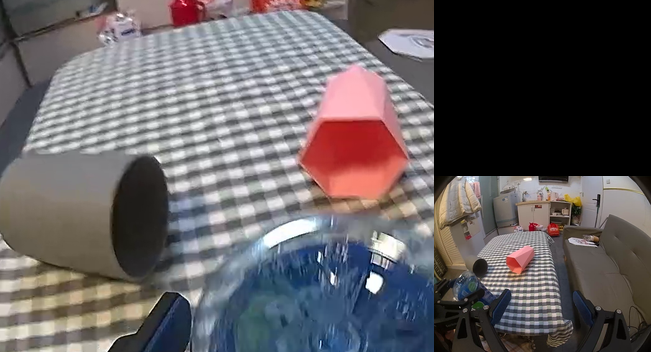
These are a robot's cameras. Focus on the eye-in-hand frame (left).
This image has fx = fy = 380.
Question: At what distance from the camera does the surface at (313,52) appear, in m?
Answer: 0.422

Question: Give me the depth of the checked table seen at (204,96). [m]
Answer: 0.377

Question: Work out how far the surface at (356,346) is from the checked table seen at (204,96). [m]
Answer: 0.323

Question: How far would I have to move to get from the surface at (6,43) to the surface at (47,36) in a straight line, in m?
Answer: 0.232

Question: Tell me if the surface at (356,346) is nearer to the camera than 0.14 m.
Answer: Yes

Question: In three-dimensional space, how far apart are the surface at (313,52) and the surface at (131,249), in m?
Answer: 0.313

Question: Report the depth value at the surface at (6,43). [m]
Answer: 1.680

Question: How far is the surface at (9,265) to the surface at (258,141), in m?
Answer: 0.220

